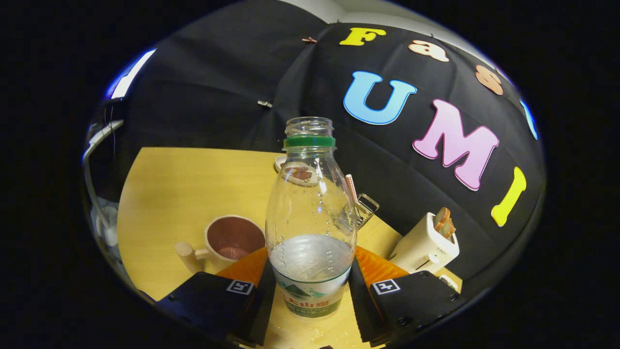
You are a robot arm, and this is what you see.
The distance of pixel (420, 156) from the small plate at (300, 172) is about 56.6 centimetres.
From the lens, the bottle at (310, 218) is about 8.5 centimetres away.
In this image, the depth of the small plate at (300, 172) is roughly 8.9 centimetres.
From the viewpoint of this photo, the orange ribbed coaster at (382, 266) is 9.1 centimetres away.
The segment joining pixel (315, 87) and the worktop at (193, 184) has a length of 85.0 centimetres.
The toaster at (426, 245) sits 22.0 centimetres from the camera.
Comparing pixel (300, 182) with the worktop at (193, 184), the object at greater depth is the worktop at (193, 184).
